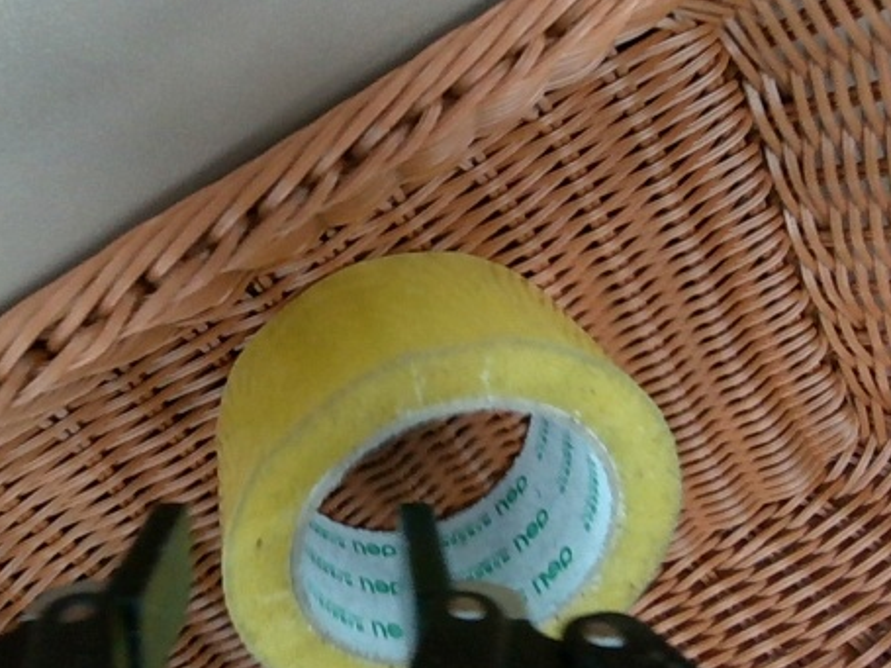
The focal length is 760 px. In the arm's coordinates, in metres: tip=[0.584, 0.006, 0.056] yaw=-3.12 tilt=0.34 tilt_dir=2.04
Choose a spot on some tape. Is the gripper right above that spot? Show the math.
Tape: pixel (394, 347)
Where the gripper would land: (291, 544)
Offset right in the picture: about 0.023 m
Offset up in the picture: about 0.045 m
Picture right, in the arm's axes = (cos(yaw), sin(yaw)) = (cos(-3.12), sin(-3.12)) = (-1.000, -0.022)
Picture up, in the arm's axes = (-sin(yaw), cos(yaw)) = (0.022, -1.000)
Move = offset right * picture right + offset up * picture up = 0.023 * (-1.000, -0.022) + 0.045 * (0.022, -1.000) = (-0.022, -0.046) m
New position = tip + move = (0.584, 0.006) + (-0.022, -0.046) = (0.562, -0.040) m
Distance to move = sqrt((-0.022)^2 + (-0.046)^2) = 0.051 m
Lined up (within 0.02 m)? 0.051 >= 0.02, so no
